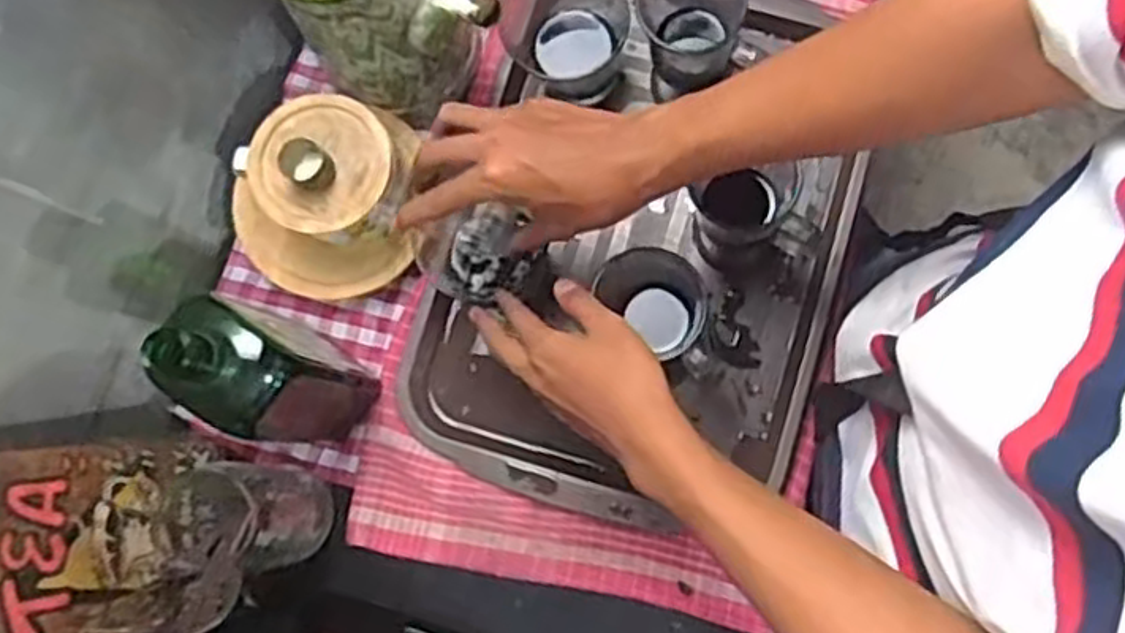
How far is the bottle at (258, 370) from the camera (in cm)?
64.8
